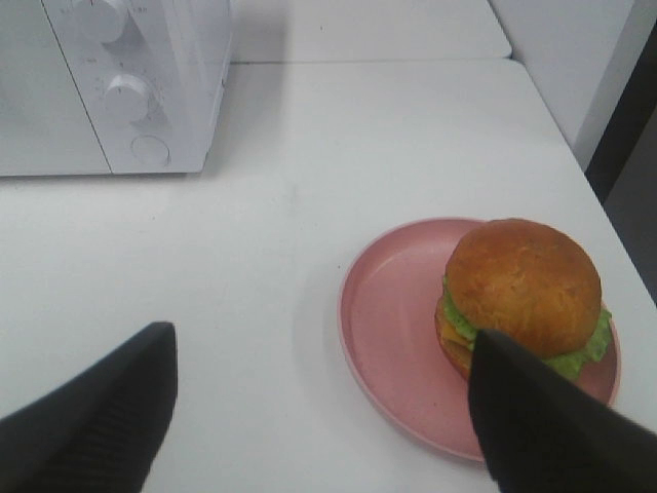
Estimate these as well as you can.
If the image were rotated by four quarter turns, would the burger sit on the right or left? Right
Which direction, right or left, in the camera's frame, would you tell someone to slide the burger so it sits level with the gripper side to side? Left
